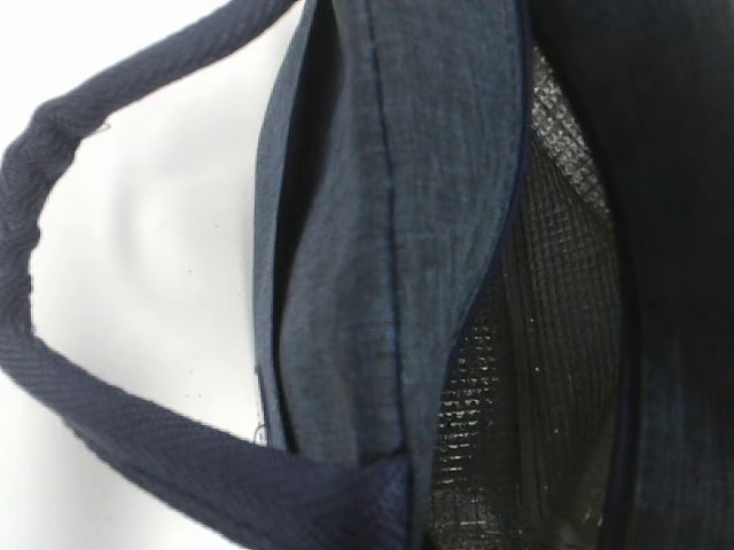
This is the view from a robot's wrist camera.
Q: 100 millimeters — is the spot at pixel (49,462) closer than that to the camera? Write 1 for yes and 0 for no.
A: 0
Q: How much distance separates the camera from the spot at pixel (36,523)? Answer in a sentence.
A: The distance between the lens and the spot at pixel (36,523) is 325 millimeters.
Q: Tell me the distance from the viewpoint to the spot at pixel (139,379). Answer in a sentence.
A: The spot at pixel (139,379) appears at a camera distance of 329 millimeters.
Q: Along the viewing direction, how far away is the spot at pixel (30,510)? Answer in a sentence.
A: The camera is separated from the spot at pixel (30,510) by 326 millimeters.
